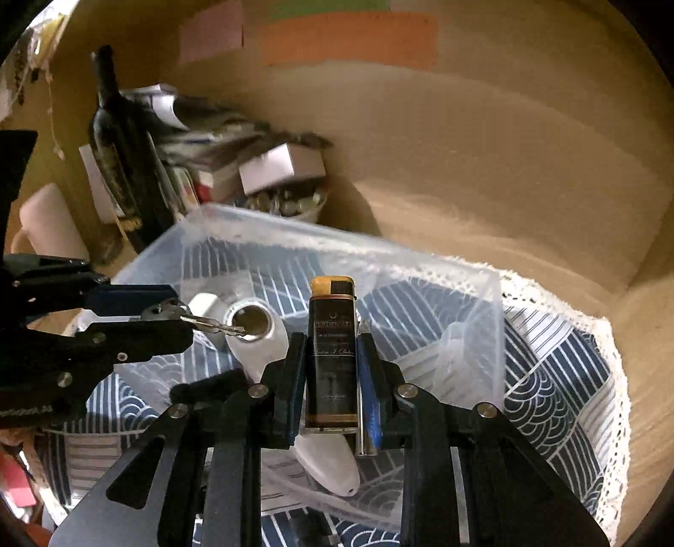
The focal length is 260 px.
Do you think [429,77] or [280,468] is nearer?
[280,468]

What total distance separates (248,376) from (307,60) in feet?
1.028

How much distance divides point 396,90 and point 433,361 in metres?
0.252

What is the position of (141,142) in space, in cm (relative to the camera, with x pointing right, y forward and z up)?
(-22.1, 20.8, 15.1)

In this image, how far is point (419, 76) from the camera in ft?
0.619

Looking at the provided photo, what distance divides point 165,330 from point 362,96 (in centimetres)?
26.8

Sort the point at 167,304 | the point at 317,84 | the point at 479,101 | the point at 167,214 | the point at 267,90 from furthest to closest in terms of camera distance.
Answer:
the point at 167,214 > the point at 267,90 > the point at 317,84 > the point at 479,101 > the point at 167,304

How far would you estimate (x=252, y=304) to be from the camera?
17.8cm

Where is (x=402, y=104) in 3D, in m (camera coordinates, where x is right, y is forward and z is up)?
(0.066, 0.216, 0.169)

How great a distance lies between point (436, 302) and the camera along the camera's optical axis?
8.99 inches

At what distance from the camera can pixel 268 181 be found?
25.6 cm

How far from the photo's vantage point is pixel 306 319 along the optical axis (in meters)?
0.218

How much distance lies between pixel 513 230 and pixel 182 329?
30.9 cm

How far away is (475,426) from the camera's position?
0.199 feet

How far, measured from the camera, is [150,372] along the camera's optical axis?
6.57 inches

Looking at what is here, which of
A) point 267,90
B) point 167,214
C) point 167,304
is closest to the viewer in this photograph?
point 167,304

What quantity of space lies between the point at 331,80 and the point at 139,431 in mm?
373

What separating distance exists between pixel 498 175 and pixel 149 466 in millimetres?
313

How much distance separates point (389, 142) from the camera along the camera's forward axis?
0.820 feet

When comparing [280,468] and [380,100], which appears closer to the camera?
[280,468]

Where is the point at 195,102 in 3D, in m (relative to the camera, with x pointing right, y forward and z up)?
(-0.162, 0.222, 0.200)

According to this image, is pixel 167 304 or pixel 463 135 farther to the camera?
pixel 463 135

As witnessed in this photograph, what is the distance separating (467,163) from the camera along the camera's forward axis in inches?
8.83
